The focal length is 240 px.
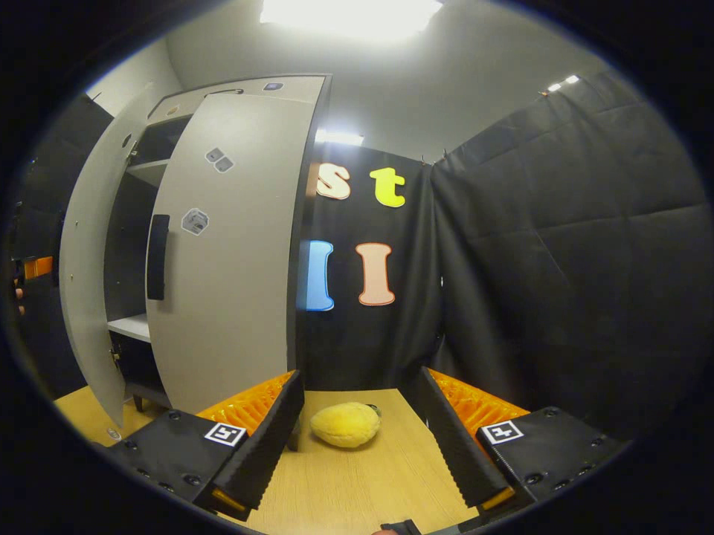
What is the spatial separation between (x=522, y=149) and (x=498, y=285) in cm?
58.2

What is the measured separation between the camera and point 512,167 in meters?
0.663

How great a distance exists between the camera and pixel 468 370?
81.6cm

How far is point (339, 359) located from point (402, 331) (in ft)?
1.006

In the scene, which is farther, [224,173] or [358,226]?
[358,226]

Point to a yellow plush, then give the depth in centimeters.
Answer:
(344, 426), 45.9 centimeters

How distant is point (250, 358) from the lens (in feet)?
1.211

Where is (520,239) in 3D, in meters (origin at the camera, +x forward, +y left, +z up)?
(0.655, -0.542, 0.109)

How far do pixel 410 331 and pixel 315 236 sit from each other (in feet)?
2.033

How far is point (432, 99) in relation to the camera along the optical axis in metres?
1.303

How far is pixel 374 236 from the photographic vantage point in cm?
104.7

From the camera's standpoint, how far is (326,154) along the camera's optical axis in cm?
105.1

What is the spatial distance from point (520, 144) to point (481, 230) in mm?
434

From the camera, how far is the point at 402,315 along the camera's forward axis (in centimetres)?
101.5

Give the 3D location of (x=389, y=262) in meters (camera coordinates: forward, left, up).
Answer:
(1.042, -0.143, 0.024)

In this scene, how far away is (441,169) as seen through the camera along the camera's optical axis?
1118 mm

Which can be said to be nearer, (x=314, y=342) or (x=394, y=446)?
(x=394, y=446)
